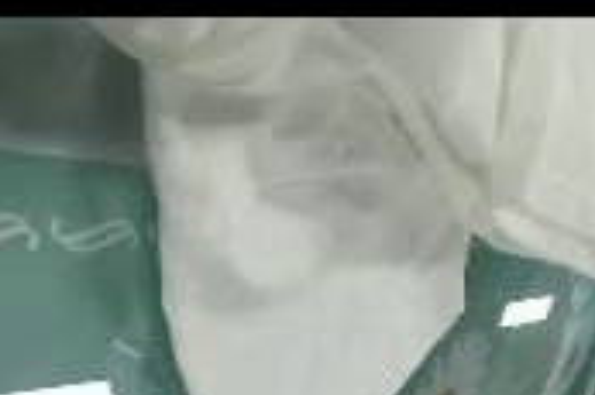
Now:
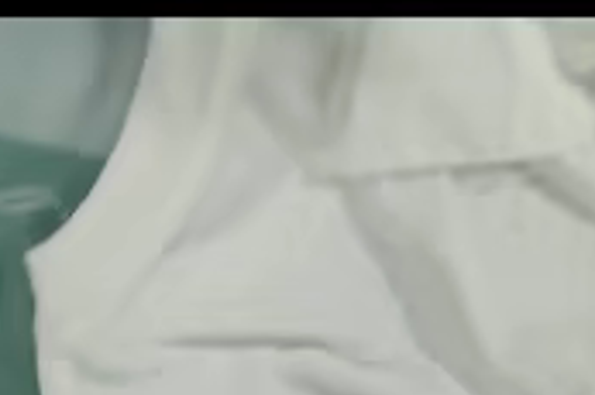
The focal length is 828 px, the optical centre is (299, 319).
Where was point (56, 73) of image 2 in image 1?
out of view
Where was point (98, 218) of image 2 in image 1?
out of view
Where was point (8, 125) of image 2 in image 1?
out of view
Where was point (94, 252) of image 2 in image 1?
out of view
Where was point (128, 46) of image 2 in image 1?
out of view
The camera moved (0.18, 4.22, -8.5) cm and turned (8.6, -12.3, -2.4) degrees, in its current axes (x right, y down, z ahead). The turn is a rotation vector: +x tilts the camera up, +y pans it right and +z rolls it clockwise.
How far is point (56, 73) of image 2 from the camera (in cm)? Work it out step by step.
In image 1: out of view, so can't triangulate
Depth ≈ 24.2 cm
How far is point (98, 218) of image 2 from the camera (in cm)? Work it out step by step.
In image 1: out of view, so can't triangulate
Depth ≈ 26.4 cm
